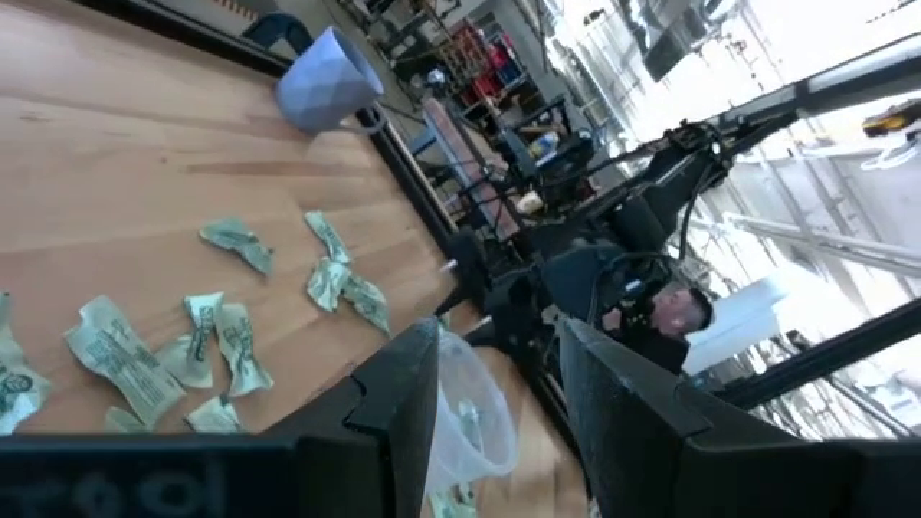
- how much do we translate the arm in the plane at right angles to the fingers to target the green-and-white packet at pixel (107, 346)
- Left 17.3 cm and down 5.2 cm
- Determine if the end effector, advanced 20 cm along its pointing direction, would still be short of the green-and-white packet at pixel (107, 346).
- No
